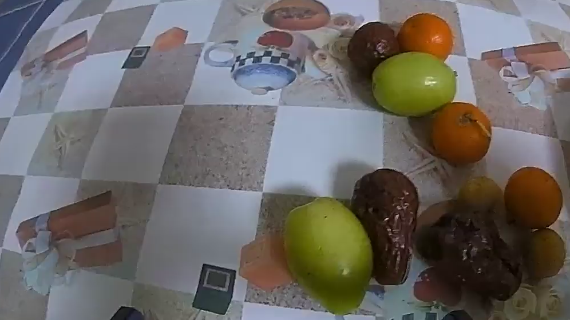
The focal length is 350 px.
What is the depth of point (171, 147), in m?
0.214
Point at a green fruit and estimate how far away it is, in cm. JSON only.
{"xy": [412, 84], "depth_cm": 17.8}
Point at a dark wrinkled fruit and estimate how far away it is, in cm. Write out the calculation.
Pixel: (386, 203)
Edge pixels: (373, 277), (390, 169)
Apparent size = sqrt((390 - 373)^2 + (277 - 169)^2) = 109 px
Real size: about 5.2 cm
Distance from the camera = focal length * real size / apparent size = 350 * 5.2 / 109 = 16.7 cm
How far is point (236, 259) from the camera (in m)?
0.183
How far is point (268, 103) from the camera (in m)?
0.219
